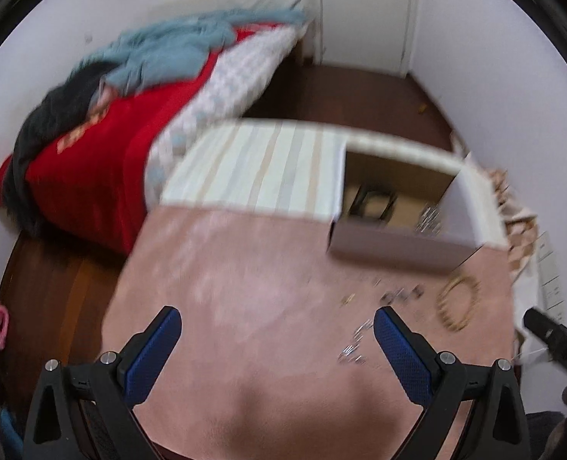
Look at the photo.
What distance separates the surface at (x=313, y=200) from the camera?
Approximately 327 mm.
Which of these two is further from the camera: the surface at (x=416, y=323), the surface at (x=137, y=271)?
The surface at (x=137, y=271).
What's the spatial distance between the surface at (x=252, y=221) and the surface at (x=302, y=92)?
Approximately 1507 mm.
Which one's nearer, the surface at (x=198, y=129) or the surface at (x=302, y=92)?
The surface at (x=198, y=129).
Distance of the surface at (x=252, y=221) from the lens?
Approximately 310 mm.
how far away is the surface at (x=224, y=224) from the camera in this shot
Approximately 309 mm.
